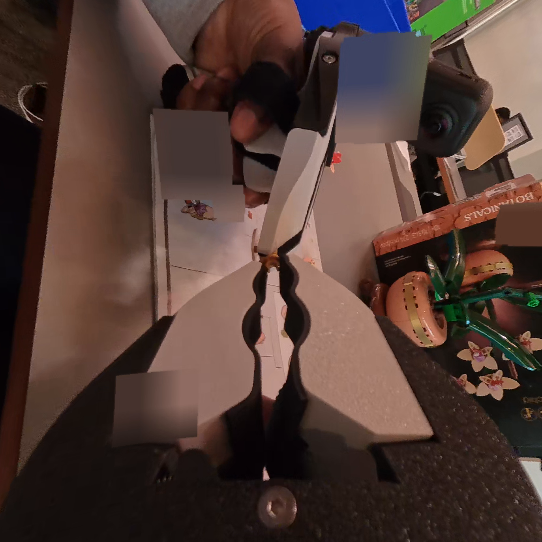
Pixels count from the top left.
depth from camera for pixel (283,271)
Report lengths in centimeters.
12.4 cm or so.
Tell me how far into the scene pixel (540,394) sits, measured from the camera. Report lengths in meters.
Somewhere near 0.293 m.
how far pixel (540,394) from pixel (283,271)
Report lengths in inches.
approx 13.0 in
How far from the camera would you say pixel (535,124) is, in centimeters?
407.9 cm.
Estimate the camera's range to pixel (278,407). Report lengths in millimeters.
The depth is 192 mm.
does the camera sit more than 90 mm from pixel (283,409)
yes
